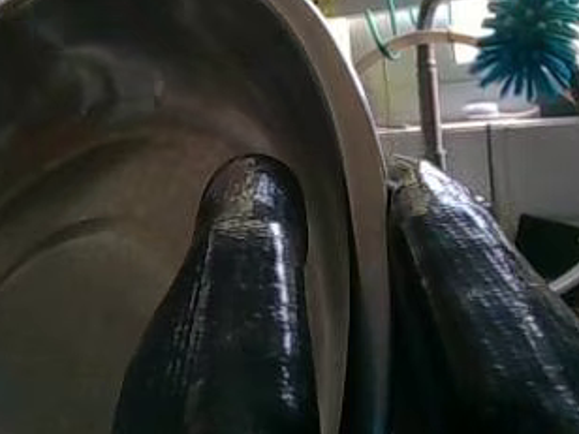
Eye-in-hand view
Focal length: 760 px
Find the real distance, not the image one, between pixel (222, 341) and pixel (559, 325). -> approximately 2.9 cm
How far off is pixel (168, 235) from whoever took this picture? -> approximately 16.9 cm
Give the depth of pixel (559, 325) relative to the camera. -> approximately 6.8 cm
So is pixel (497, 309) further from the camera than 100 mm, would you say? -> nope
